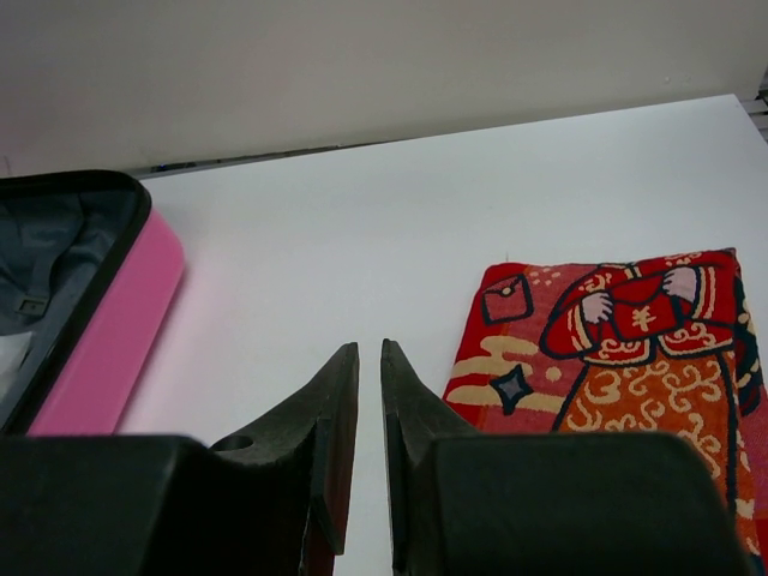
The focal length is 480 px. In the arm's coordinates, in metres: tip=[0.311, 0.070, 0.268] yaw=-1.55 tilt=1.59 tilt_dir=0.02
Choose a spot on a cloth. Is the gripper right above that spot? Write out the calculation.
Cloth: at (623, 361)
Going straight down, the gripper lands at: (461, 540)
Error right in the picture ≈ 0.131 m
Error up in the picture ≈ 0.098 m
Picture right, in the arm's axes = (cos(yaw), sin(yaw)) = (cos(-1.55), sin(-1.55)) = (0.021, -1.000)
Picture up, in the arm's axes = (-sin(yaw), cos(yaw)) = (1.000, 0.021)
Move = error right × picture right + error up × picture up = 0.131 × (0.021, -1.000) + 0.098 × (1.000, 0.021) = (0.101, -0.129) m
Target = tip + move = (0.311, 0.070) + (0.101, -0.129) = (0.412, -0.059) m
Length of the move = √(0.101² + (-0.129)²) = 0.164 m
Lined up (within 0.02 m)? 0.164 ≥ 0.02, so no
